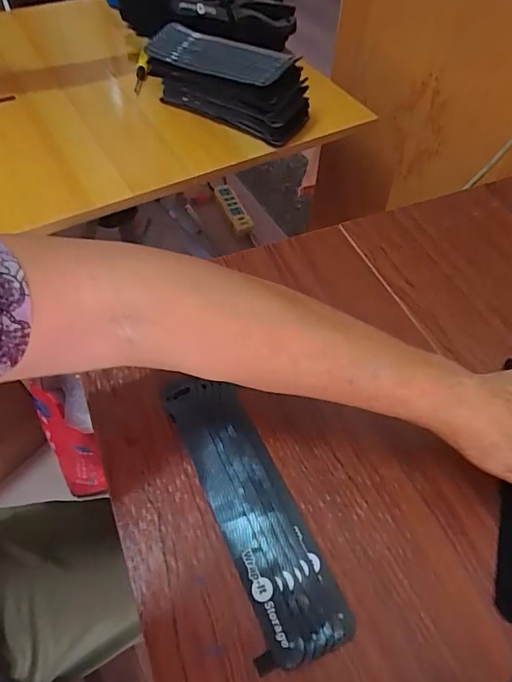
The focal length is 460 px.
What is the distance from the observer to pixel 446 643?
0.895ft

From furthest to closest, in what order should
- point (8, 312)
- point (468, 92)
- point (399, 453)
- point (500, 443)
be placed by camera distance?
point (468, 92)
point (399, 453)
point (500, 443)
point (8, 312)

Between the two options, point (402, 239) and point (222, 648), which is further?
point (402, 239)

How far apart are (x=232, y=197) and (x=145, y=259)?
1107mm

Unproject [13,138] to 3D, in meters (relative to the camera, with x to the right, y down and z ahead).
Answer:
(-0.344, -0.287, 0.646)

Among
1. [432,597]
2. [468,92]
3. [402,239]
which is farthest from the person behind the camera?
[468,92]

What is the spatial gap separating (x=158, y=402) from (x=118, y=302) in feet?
0.47

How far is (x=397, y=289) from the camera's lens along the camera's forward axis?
0.43 meters

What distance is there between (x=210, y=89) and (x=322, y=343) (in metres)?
0.50

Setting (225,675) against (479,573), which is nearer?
(225,675)

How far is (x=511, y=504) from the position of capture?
1.040ft

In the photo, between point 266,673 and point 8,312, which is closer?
point 8,312

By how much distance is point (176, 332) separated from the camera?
0.799 ft

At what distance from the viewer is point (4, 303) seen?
0.20m

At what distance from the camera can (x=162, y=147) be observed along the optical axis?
0.67m

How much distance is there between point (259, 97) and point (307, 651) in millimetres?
584

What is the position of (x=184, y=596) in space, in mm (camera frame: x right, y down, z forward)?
(-44, 157, 280)

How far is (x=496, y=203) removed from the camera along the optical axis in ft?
1.69

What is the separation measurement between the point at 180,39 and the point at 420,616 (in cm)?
71.6

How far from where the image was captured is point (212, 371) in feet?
0.88

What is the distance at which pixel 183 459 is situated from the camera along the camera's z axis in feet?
1.08

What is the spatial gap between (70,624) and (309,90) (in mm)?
676

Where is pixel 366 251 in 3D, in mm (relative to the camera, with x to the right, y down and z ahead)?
(110, -90, 454)
